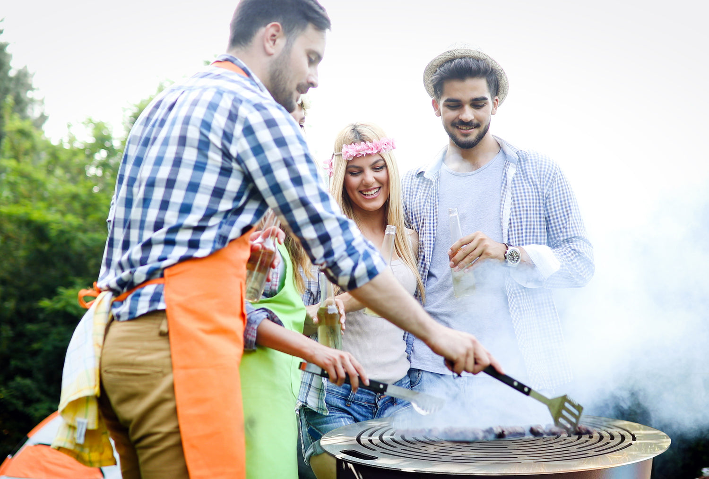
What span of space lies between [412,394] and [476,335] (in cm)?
91

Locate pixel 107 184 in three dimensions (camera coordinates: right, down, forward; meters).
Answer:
(-2.80, -0.62, 6.38)

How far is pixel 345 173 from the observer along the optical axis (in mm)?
3025

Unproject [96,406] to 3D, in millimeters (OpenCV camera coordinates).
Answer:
(-691, 448, 1511)

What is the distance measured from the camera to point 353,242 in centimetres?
153

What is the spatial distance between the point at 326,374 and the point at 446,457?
499mm

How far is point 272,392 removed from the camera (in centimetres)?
199

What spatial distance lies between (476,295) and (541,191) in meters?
0.63

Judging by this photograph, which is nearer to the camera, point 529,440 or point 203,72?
point 203,72

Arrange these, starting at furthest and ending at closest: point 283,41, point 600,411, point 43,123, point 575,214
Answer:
point 43,123, point 600,411, point 575,214, point 283,41

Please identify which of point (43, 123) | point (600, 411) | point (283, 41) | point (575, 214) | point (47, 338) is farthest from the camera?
point (43, 123)

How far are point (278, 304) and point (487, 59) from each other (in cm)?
175

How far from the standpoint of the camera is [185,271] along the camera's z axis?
144cm

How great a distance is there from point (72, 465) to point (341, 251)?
2.55 meters

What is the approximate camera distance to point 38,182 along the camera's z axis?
6.27 meters

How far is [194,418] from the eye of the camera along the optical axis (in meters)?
1.41

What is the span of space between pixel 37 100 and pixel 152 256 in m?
13.7

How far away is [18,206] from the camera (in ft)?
19.5

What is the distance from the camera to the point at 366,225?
3.07m

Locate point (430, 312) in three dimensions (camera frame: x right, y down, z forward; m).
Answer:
(0.39, 0.38, 2.89)

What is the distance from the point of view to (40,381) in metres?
5.56

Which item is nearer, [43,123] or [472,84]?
[472,84]

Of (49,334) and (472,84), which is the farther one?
(49,334)
